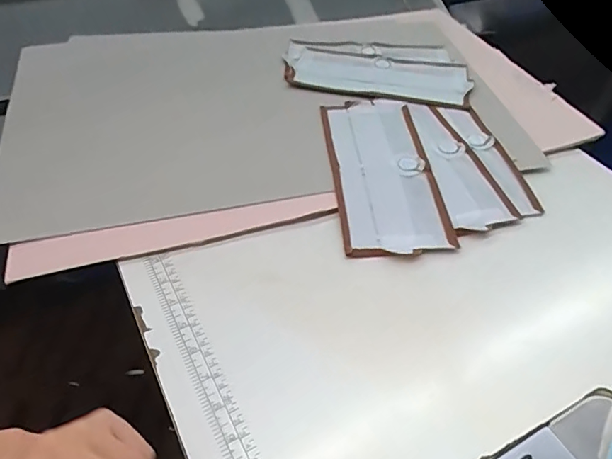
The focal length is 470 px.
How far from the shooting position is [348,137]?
0.54 m

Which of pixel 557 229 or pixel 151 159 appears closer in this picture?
pixel 557 229

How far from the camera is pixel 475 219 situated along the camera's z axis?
0.46m

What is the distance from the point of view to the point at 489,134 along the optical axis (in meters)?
0.55

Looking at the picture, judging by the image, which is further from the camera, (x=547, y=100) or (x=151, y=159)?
(x=151, y=159)

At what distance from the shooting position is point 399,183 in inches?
19.41

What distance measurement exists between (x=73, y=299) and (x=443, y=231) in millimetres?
609

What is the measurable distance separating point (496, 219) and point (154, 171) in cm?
53.0

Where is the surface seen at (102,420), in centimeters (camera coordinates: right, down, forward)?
(-11.9, 11.2, 27.7)

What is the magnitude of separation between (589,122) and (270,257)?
17.38 inches

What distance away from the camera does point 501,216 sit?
0.47 m

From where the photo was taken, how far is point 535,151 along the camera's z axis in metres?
0.54

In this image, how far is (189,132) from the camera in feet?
2.29

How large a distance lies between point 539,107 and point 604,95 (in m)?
1.00

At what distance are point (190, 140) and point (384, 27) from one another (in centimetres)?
35.2

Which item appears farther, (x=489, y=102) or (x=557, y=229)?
(x=489, y=102)

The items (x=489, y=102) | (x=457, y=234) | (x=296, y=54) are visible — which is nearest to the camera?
(x=457, y=234)

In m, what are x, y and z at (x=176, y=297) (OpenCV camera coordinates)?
(-0.111, 0.058, 0.403)

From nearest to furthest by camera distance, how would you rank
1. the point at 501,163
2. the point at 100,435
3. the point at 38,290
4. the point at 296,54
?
1. the point at 100,435
2. the point at 501,163
3. the point at 296,54
4. the point at 38,290

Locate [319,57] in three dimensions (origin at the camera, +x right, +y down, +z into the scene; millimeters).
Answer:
(19, -245, 671)

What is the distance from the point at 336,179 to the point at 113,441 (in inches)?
12.86

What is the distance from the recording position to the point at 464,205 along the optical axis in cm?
47.1

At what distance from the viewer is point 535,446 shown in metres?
0.33
